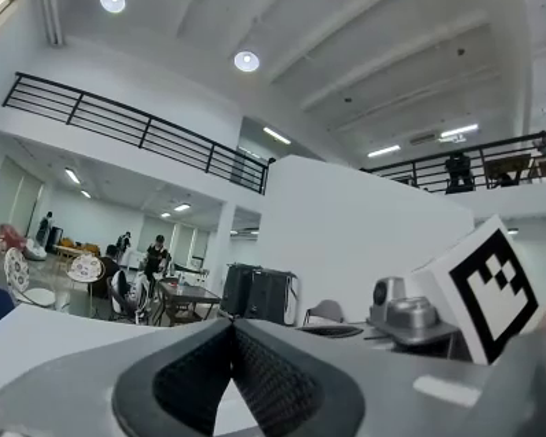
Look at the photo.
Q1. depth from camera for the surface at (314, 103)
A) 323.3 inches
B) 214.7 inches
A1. B

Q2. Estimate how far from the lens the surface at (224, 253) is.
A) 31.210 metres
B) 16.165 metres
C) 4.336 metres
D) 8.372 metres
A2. C

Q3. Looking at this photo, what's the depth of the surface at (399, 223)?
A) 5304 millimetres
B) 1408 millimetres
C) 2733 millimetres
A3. C

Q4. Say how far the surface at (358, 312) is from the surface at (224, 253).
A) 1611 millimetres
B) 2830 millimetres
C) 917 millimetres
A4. B

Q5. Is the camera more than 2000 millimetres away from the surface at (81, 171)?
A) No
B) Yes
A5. B

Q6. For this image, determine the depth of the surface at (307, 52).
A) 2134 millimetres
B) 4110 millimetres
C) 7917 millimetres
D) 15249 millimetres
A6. B

